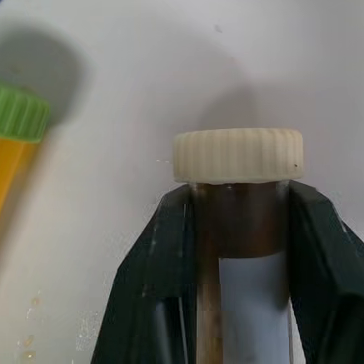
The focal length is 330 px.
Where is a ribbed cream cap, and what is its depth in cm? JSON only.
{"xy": [238, 154], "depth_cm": 7.6}
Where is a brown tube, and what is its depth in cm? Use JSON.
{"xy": [242, 240], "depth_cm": 7.9}
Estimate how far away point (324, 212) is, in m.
0.075
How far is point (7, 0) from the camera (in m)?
0.108
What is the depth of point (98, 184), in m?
0.109
